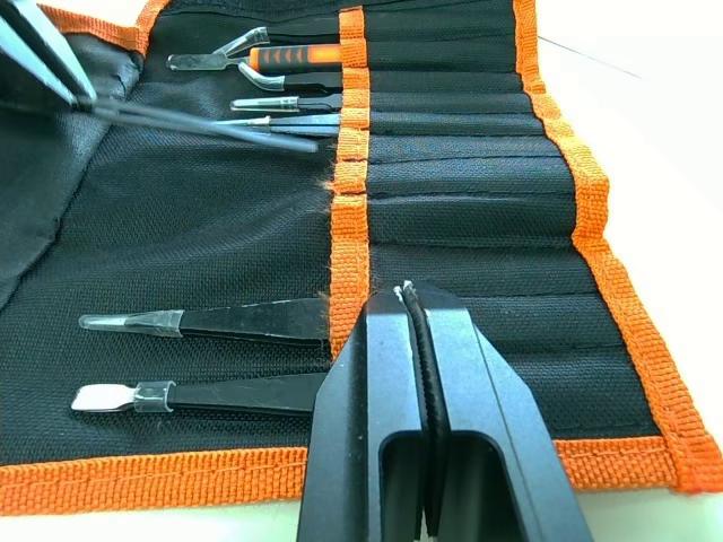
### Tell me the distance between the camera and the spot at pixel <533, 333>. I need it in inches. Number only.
4.2

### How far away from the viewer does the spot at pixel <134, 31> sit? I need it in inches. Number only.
7.3

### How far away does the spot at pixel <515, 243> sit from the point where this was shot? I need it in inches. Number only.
5.0

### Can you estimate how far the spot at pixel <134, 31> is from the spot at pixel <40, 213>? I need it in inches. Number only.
3.8

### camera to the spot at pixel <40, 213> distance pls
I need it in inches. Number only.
5.3

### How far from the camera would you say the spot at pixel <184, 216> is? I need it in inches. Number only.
5.4

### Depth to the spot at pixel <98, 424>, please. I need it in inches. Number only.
4.0

